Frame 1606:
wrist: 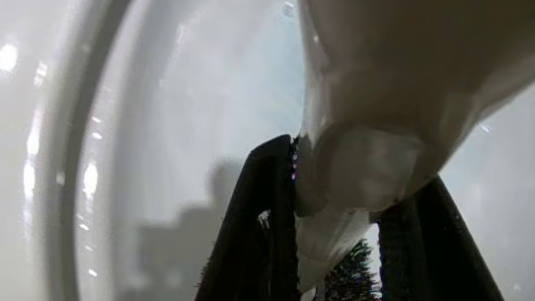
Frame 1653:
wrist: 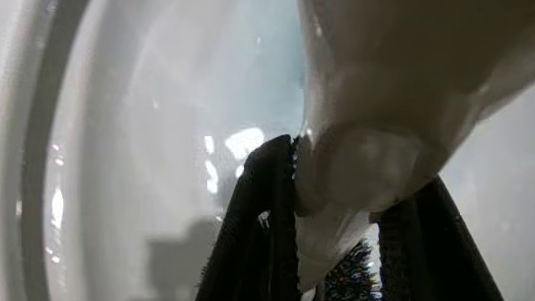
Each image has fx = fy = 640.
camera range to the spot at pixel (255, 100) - 41.2 centimeters.
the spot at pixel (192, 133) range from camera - 38.5 centimeters.
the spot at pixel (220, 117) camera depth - 39.6 centimeters.
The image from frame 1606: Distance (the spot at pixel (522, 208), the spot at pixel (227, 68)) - 20.0 centimeters.
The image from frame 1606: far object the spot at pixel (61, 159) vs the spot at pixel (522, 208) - The spot at pixel (522, 208).
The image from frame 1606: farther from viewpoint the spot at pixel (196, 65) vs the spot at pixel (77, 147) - The spot at pixel (196, 65).
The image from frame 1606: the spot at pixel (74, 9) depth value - 27.0 centimeters.
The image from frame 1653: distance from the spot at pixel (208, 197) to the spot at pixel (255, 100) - 7.1 centimeters.
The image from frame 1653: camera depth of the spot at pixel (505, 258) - 35.3 centimeters.
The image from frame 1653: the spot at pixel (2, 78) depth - 24.7 centimeters.
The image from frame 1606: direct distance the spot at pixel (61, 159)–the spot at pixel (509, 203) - 26.6 centimeters.
